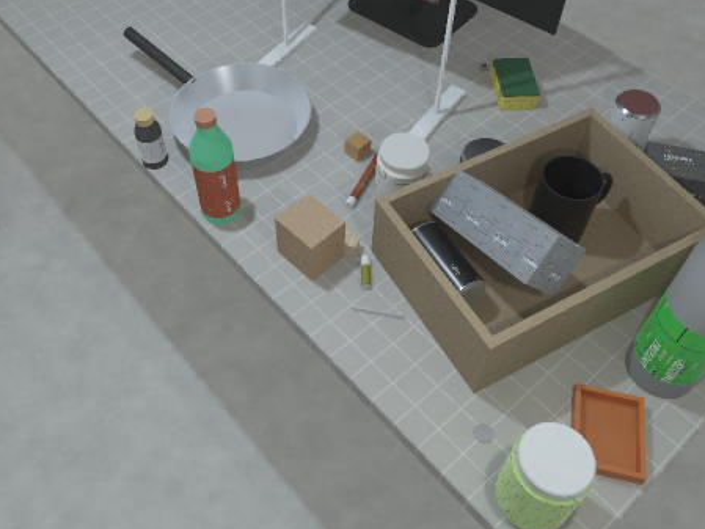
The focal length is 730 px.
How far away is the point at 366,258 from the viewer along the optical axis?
107.0 centimetres

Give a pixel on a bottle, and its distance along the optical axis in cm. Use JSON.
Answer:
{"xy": [149, 140], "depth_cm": 112.4}

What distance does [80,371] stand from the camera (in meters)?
1.89

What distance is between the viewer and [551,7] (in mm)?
1235

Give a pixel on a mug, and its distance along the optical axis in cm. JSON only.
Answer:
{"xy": [570, 184], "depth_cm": 110.3}

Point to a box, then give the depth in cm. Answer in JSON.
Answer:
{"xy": [310, 237], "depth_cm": 100.5}

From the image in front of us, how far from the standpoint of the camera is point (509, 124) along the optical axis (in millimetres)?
1258

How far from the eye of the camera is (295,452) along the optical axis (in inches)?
70.25

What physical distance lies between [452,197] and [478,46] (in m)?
0.49

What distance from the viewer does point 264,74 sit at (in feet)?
4.18

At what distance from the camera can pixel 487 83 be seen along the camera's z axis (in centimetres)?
131.8

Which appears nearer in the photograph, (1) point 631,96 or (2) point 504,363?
(2) point 504,363

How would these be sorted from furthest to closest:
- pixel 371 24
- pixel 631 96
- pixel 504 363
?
pixel 371 24 > pixel 631 96 > pixel 504 363

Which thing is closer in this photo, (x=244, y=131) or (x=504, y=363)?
(x=504, y=363)

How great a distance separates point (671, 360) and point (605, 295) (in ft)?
0.34

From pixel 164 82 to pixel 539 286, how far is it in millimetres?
775

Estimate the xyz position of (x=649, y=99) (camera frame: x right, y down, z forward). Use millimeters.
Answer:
(450, -251, 1123)

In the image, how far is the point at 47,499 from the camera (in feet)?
5.57

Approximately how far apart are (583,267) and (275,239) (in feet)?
1.49

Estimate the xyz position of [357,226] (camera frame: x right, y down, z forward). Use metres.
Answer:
(0.007, -0.058, 1.121)
